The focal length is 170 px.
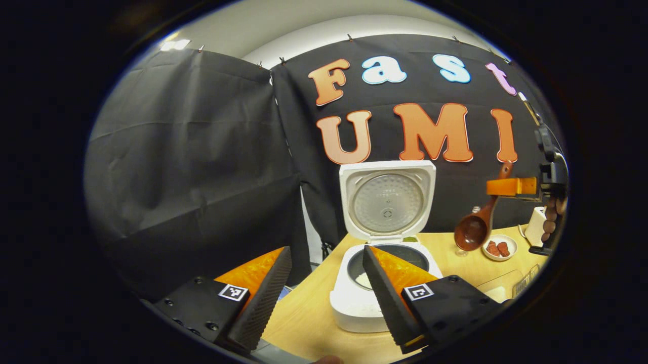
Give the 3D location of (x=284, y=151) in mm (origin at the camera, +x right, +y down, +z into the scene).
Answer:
(-251, -230, 1001)

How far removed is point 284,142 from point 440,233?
3.568ft

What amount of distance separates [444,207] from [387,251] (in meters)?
0.439

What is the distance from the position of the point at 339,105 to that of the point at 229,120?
0.577 m

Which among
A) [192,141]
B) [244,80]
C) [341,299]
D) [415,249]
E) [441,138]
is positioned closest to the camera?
[341,299]

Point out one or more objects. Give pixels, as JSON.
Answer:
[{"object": "spoon", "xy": [476, 225]}]

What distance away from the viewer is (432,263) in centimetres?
27.0

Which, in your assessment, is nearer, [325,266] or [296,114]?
[325,266]

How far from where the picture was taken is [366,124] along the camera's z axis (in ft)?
2.399

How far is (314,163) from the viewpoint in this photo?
1037 millimetres

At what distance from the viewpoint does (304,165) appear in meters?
1.054

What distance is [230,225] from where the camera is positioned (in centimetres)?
60.1

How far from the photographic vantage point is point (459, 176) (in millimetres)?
530

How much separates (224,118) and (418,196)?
84.6cm

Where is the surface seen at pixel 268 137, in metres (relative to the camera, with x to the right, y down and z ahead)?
(-0.325, -0.302, 0.880)

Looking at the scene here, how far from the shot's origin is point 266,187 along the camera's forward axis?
825 millimetres

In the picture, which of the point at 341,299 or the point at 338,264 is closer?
the point at 341,299

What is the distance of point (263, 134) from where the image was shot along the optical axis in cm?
84.6
